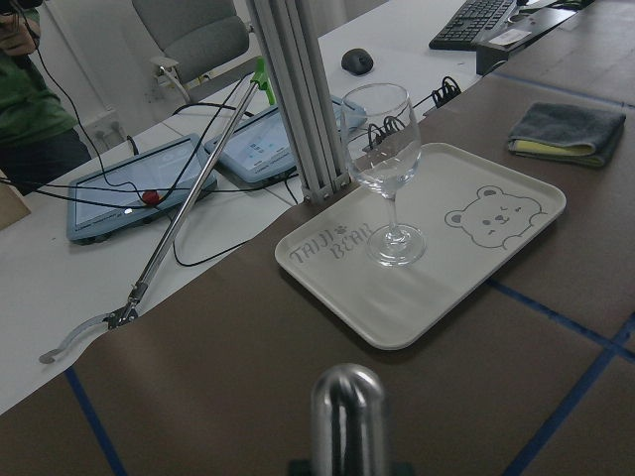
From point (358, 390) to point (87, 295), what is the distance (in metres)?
0.746

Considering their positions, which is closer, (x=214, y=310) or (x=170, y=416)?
(x=170, y=416)

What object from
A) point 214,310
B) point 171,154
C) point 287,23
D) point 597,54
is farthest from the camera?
point 171,154

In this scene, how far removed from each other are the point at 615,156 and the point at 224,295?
569mm

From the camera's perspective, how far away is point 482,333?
1.547 ft

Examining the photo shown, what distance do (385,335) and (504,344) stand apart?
0.385ft

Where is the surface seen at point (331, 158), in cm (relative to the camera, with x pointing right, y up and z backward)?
(1.9, 11.5, -64.0)

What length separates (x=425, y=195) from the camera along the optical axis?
0.653 metres

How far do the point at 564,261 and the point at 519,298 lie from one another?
80mm

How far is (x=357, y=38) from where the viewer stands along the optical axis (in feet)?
4.810

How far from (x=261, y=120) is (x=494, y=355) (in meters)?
0.734

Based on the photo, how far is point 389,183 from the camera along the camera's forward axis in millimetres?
480

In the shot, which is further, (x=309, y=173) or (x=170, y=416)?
(x=309, y=173)

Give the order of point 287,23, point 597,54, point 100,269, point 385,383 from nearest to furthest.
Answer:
point 385,383
point 287,23
point 100,269
point 597,54

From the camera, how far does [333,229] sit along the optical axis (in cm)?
63.1

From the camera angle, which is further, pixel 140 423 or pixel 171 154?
pixel 171 154

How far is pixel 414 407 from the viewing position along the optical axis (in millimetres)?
424

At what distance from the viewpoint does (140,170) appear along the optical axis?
99.2 centimetres

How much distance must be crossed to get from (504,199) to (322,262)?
25.6cm

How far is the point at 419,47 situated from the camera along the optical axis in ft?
4.363

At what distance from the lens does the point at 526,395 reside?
415mm

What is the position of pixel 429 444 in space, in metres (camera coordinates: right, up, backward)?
(0.095, -0.175, -0.396)

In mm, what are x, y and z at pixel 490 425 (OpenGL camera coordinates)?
(149, -161, -399)
